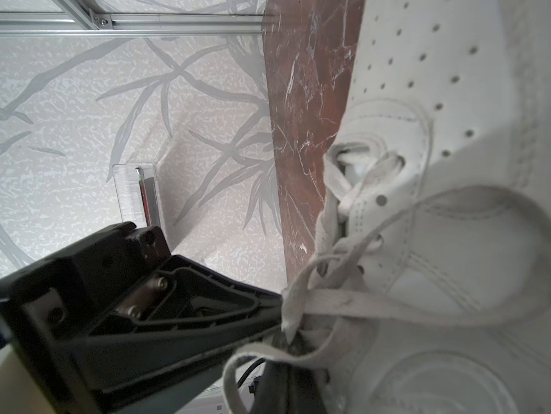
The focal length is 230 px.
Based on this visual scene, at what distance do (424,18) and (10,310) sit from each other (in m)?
0.17

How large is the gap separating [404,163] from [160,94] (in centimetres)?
70.2

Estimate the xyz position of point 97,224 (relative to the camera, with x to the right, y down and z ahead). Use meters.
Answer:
(-0.482, 0.046, 0.653)

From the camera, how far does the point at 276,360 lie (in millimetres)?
75

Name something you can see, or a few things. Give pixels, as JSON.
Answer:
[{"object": "flat white laces", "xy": [356, 304]}]

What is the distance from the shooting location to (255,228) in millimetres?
732

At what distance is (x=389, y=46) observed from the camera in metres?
0.08

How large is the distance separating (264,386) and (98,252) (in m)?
0.11

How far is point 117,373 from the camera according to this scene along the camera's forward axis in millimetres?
95

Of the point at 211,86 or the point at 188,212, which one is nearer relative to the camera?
the point at 211,86

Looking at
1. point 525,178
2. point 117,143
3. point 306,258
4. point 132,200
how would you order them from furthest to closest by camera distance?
point 117,143
point 132,200
point 306,258
point 525,178

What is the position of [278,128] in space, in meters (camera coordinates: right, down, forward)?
(0.008, -0.170, 0.543)

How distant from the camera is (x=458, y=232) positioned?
64mm

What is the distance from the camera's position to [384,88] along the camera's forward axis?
7.8 centimetres

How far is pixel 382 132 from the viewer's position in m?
0.07

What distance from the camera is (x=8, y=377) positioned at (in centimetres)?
10.5

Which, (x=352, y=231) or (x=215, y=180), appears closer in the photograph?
(x=352, y=231)

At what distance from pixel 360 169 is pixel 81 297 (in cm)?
13.7
